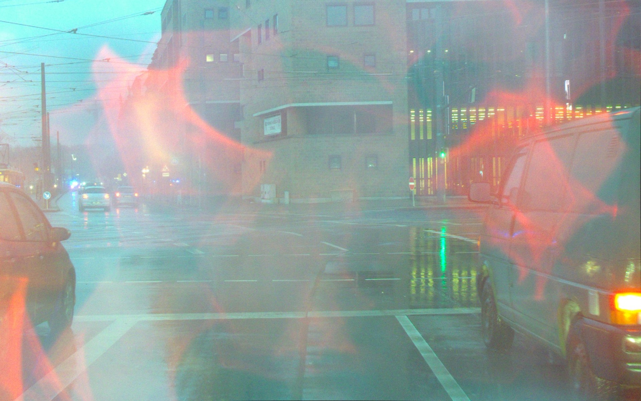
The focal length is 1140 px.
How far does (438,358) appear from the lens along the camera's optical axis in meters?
9.65

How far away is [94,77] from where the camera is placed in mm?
19376

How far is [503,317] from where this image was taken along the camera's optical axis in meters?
6.16

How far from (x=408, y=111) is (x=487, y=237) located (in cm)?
6925

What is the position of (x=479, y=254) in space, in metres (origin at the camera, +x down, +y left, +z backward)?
(0.32, -0.88, -6.29)

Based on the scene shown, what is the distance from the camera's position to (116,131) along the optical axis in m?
19.5

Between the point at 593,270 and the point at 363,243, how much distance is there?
69.2 metres

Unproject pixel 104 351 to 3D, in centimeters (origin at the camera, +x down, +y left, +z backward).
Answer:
(133, 184, -985)

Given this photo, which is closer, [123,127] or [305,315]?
[305,315]

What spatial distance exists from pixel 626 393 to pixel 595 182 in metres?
1.16

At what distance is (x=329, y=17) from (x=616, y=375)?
70221mm

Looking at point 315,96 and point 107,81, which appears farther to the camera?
point 315,96

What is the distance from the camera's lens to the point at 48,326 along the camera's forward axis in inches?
334

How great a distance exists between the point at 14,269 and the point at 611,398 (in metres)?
4.57

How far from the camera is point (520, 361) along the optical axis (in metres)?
6.14

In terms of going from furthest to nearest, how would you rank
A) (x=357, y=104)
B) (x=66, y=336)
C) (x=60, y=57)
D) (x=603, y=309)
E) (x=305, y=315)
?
(x=357, y=104) → (x=60, y=57) → (x=305, y=315) → (x=66, y=336) → (x=603, y=309)

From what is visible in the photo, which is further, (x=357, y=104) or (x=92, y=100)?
(x=357, y=104)

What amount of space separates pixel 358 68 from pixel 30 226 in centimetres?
6726

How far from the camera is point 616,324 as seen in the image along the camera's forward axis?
6.10m

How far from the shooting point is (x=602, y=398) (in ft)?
20.0

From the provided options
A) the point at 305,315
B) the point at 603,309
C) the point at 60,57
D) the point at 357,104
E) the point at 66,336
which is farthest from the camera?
the point at 357,104

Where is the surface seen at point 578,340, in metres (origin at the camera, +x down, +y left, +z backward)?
(0.89, -1.61, -7.09)

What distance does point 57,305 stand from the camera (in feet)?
28.0
